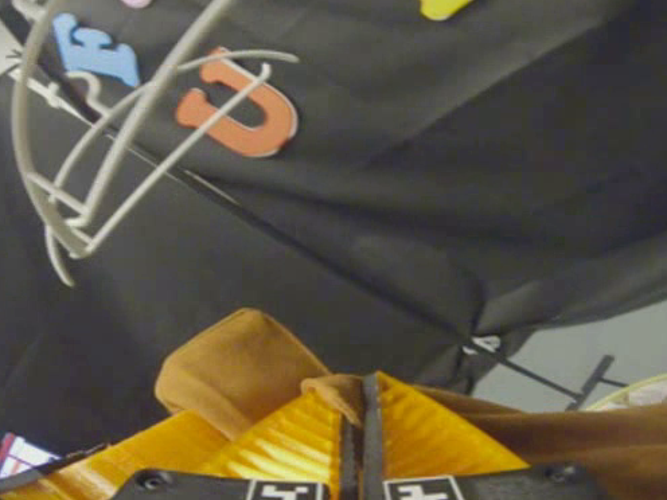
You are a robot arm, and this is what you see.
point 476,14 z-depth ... 54.9 centimetres.
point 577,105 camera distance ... 61.5 centimetres.
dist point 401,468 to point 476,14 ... 73.6 centimetres.
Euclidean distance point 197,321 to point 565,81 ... 109.4 centimetres.
